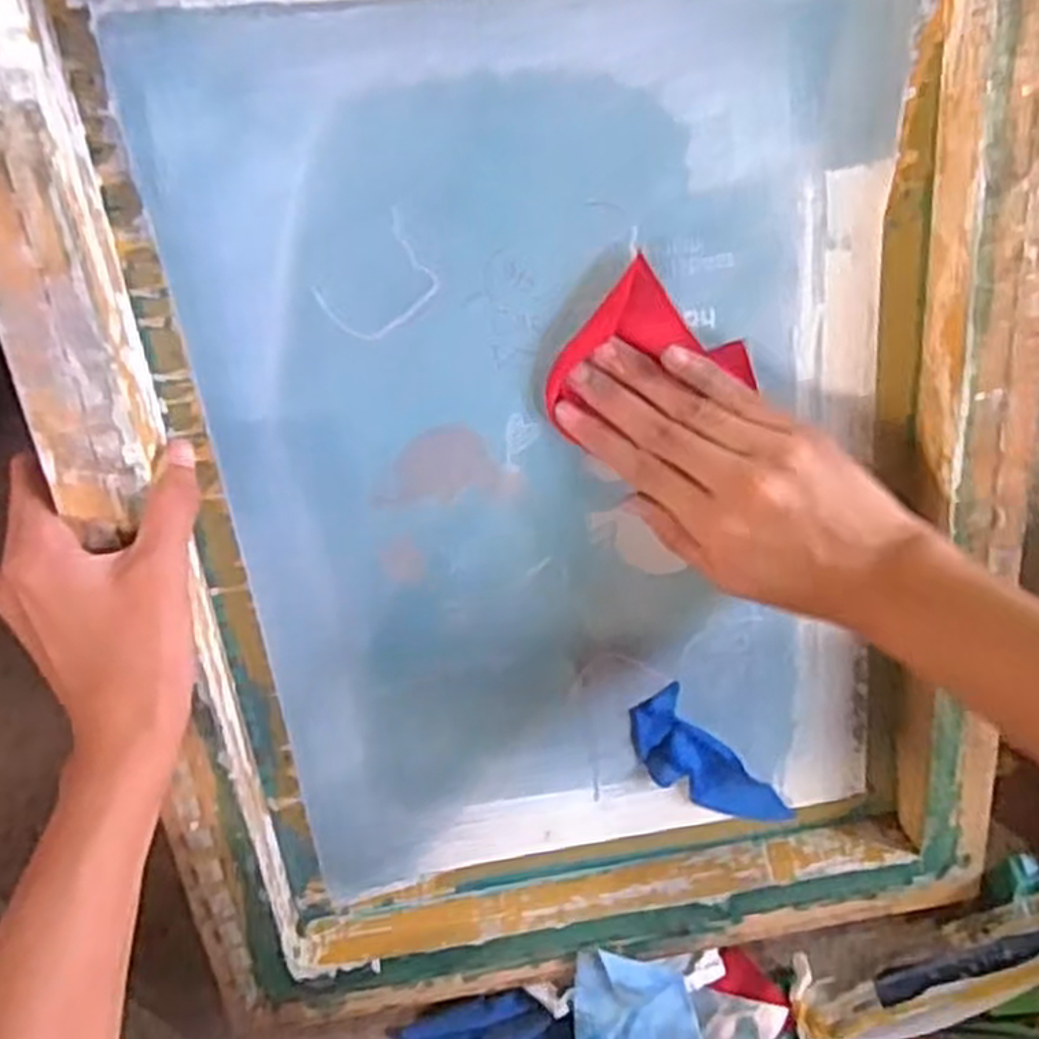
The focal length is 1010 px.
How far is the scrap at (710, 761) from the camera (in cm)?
49.5
